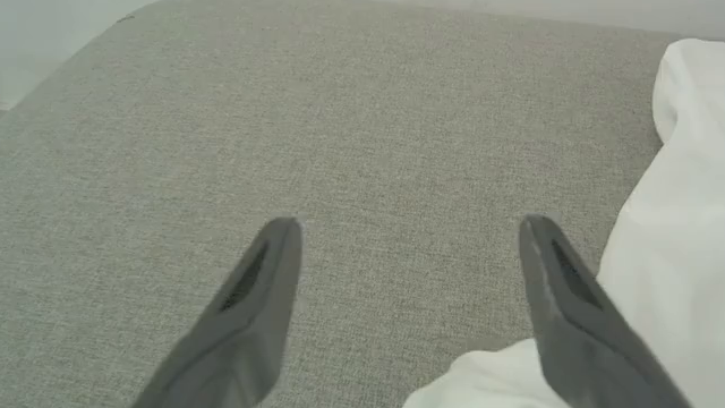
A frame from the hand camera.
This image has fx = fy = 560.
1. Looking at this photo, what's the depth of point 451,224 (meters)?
about 0.260 m
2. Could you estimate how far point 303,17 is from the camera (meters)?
about 0.438 m
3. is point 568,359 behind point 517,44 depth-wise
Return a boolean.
false
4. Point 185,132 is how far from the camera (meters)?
about 0.338 m
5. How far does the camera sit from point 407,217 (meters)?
about 0.267 m
